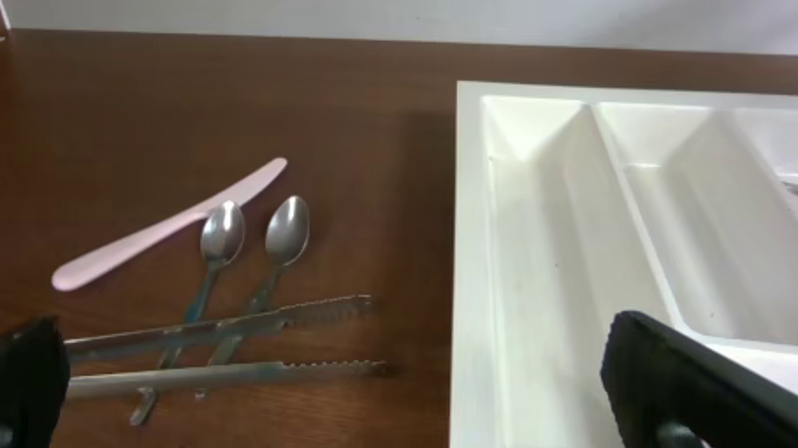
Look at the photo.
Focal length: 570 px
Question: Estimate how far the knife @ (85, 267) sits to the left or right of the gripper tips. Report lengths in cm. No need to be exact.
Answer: left by 15

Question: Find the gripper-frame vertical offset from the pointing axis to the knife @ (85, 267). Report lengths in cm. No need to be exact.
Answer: down by 15

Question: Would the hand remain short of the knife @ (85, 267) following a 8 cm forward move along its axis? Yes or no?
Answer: Yes.

